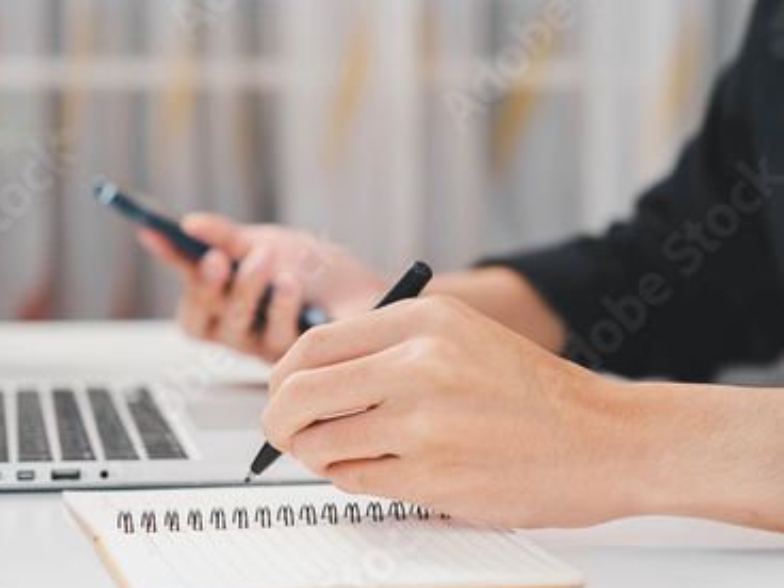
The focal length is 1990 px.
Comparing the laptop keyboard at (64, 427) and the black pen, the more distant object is the laptop keyboard.
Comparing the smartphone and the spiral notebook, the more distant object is the smartphone.
